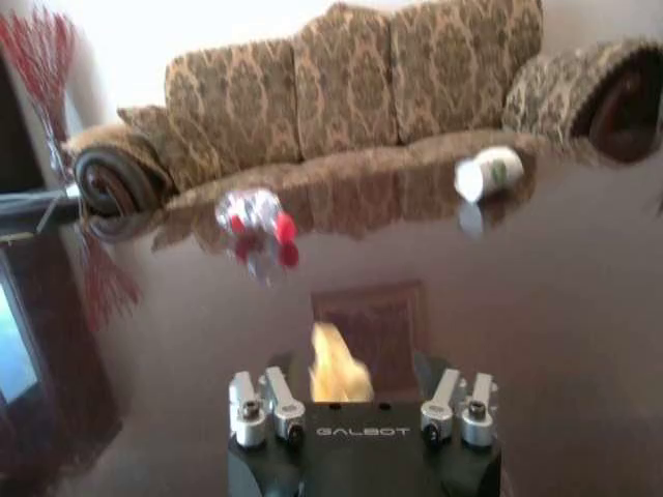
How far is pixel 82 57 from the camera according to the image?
2.125 m

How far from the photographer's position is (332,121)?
1.778 m

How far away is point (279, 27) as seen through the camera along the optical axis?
6.589 feet

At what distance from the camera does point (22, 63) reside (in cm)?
195.1

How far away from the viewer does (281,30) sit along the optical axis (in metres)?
2.011

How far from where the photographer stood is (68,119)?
7.316 ft

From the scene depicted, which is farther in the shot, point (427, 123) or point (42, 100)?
point (42, 100)

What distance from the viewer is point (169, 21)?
2.037 m

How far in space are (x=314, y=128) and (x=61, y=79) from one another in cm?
162.5

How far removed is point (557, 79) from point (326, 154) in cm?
103.4

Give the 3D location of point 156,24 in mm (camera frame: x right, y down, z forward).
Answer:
(-1081, -1050, 2047)

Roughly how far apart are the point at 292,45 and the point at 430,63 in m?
0.729

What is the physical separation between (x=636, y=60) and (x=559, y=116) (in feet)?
0.773

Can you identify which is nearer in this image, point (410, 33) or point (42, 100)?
point (410, 33)

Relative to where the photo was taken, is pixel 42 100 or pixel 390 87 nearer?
pixel 390 87

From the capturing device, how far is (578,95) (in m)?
1.177

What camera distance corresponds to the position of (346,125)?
1769 millimetres

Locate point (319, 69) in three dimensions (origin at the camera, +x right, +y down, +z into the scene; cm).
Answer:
(-7.6, -72.7, 177.8)

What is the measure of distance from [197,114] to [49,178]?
1373 millimetres

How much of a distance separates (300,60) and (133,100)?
1.177 metres

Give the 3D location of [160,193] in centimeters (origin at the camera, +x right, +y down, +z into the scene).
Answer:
(-74.2, -19.3, 143.5)
